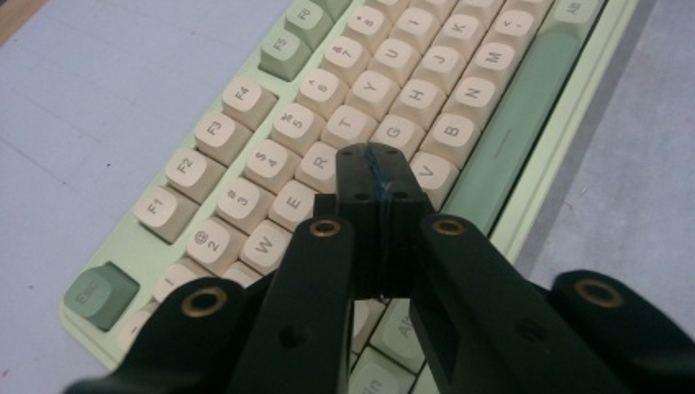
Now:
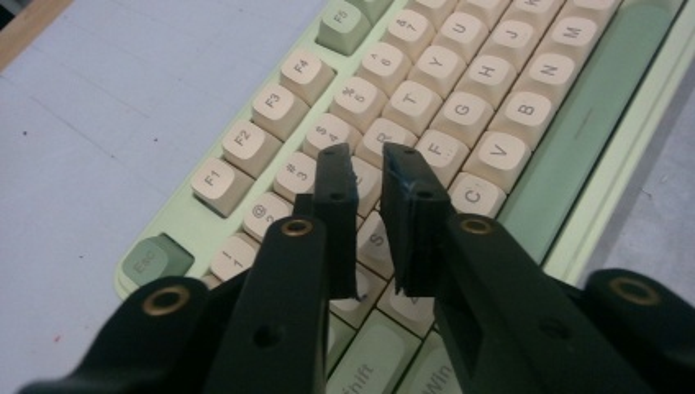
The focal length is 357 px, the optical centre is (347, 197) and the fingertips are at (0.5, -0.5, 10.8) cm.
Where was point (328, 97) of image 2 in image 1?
[269, 123]
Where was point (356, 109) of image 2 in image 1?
[294, 134]
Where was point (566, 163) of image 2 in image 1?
[487, 181]
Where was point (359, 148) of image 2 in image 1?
[298, 172]
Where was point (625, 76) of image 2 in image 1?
[540, 98]
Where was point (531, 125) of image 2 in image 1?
[456, 146]
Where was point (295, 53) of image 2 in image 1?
[237, 80]
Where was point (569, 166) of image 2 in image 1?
[490, 184]
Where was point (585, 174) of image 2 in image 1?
[507, 189]
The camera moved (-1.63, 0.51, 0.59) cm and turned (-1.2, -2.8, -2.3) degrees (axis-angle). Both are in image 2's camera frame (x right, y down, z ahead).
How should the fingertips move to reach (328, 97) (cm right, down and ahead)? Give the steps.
Match in image 1: (269, 123)
Lens distortion: small
Corrected for the turn = (269, 123) rotated by (1.2, 2.8, 2.3) degrees = (290, 113)
Disparity in x = 290 − 328 = -38 px
Pixels from centre = 290 − 347 = -57 px
Depth = (focal length × move right − pixels from centre × move ahead) / disparity = (357 × (-1.63) − (-57) × 0.59) / (-38) = (-581.91 − (-33.63)) / (-38) = -548.28 / (-38) = 14.4 cm
Right of the camera = (x − centre x) × depth / focal length = (328 − 347) × 14.4 / 357 = -0.8 cm
Down from the camera = (y − centre y) × depth / focal length = (97 − 197) × 14.4 / 357 = -4.0 cm
Offset = (right, down, depth) − fingertips = (-0.8, -4.0, 14.4) − (0.5, -0.5, 10.8) = (-1.3, -3.5, 3.6) cm
Between the fingers? no
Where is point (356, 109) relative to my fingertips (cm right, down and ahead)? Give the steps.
Match in image 1: (294, 134)
Lens distortion: small
Corrected for the turn = (294, 134) rotated by (1.2, 2.8, 2.3) degrees = (314, 125)
Disparity in x = 314 − 356 = -42 px
Pixels from centre = 314 − 347 = -33 px
Depth = (focal length × move right − pixels from centre × move ahead) / disparity = (357 × (-1.63) − (-33) × 0.59) / (-42) = (-581.91 − (-19.47)) / (-42) = -562.44 / (-42) = 13.4 cm
Right of the camera = (x − centre x) × depth / focal length = (356 − 347) × 13.4 / 357 = 0.3 cm
Down from the camera = (y − centre y) × depth / focal length = (109 − 197) × 13.4 / 357 = -3.3 cm
Offset = (right, down, depth) − fingertips = (0.3, -3.3, 13.4) − (0.5, -0.5, 10.8) = (-0.2, -2.8, 2.6) cm
Between the fingers? no
